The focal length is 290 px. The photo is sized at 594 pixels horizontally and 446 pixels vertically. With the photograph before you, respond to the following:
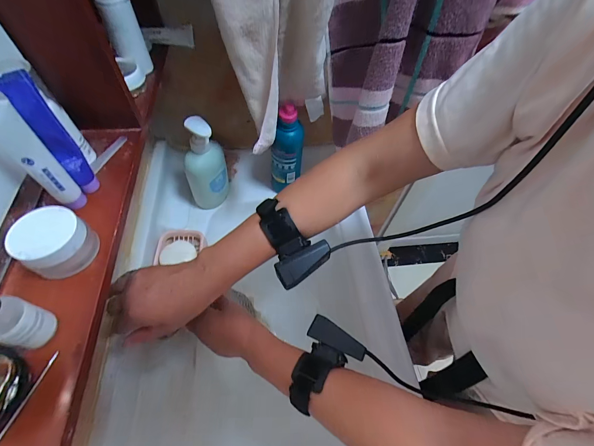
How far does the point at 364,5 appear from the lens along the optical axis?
395mm

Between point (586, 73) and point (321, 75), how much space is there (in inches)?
13.59

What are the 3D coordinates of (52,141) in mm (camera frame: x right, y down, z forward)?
(-213, -71, 253)

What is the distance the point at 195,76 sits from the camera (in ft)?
1.791

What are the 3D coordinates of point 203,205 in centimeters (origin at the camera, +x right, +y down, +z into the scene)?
(-20.7, -4.0, 64.5)

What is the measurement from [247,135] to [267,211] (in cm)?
43.1

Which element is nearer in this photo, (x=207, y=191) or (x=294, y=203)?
(x=294, y=203)

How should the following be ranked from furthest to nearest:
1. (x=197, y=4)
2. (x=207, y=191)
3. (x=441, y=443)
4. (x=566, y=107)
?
(x=207, y=191)
(x=197, y=4)
(x=441, y=443)
(x=566, y=107)

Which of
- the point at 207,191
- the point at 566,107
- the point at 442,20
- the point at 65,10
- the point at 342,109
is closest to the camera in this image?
the point at 566,107

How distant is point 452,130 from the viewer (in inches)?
10.15

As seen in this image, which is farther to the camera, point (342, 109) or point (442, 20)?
point (342, 109)

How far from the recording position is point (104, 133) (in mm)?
355

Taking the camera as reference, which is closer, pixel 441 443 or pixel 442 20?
pixel 441 443

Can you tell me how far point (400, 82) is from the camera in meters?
0.453

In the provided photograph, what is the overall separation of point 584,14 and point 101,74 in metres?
0.408

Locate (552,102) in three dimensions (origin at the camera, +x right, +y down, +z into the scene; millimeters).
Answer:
(173, -82, 197)

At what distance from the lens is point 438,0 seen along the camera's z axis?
0.352 meters

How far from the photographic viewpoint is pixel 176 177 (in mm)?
675

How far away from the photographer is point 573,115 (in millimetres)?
187

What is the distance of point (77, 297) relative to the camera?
27.6cm

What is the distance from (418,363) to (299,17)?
82.8 cm

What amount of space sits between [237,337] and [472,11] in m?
0.495

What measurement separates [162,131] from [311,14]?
44.8 cm
